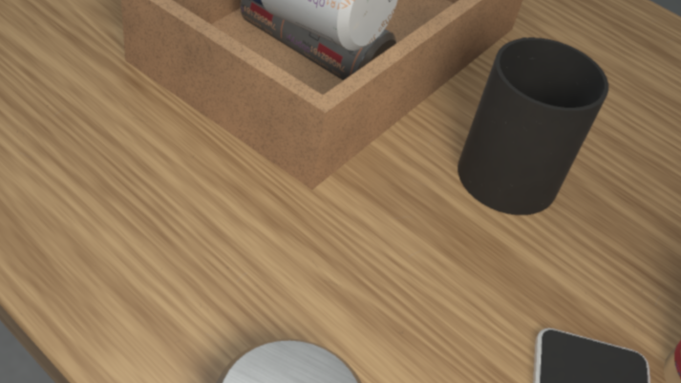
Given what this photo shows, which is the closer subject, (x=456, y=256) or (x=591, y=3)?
(x=456, y=256)

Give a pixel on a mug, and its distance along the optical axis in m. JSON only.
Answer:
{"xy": [526, 131], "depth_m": 0.534}

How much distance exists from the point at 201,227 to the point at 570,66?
0.286 metres

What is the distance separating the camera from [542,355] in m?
0.498

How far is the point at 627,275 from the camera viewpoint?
22.26 inches

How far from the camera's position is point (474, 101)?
67.5 centimetres

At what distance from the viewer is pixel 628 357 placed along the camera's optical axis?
0.507m

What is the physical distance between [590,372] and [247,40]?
38.6 cm

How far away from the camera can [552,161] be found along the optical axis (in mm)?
551

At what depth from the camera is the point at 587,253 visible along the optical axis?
0.574 meters

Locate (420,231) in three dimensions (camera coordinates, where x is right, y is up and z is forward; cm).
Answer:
(5.7, -2.8, 56.6)

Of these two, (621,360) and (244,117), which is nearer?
(621,360)

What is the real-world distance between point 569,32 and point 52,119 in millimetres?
482

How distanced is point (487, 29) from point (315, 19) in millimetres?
194

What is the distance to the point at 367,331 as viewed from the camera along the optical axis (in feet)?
1.644

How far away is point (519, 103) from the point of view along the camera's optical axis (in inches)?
20.63

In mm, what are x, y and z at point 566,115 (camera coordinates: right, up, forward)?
(147, 50, 519)

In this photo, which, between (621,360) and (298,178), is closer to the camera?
(621,360)
